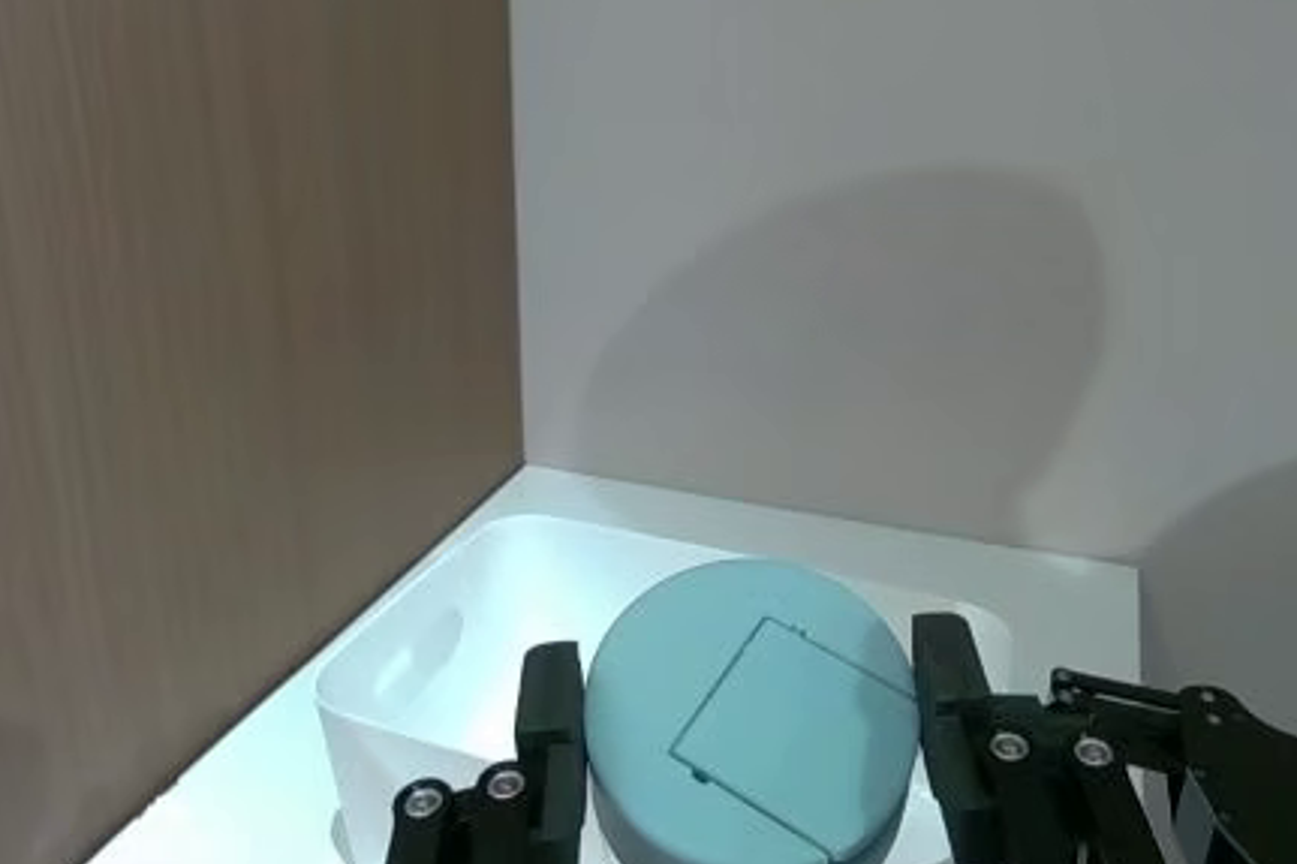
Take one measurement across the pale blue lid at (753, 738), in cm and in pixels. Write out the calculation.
Real size ≈ 4.7 cm
Edges: (591, 751), (915, 727)
Size in pixels = √((915 − 591)² + (751 − 727)²) = 325 px
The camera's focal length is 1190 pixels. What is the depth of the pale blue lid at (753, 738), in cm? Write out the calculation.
Distance from the camera = focal length × real size ÷ size in pixels = 1190 × 4.7 ÷ 325 = 17.2 cm
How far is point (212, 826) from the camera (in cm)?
61.3
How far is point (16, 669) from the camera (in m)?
0.53
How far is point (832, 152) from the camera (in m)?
0.83
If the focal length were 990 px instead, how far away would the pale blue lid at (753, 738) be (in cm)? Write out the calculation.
Distance from the camera = focal length × real size ÷ size in pixels = 990 × 4.7 ÷ 325 = 14.3 cm
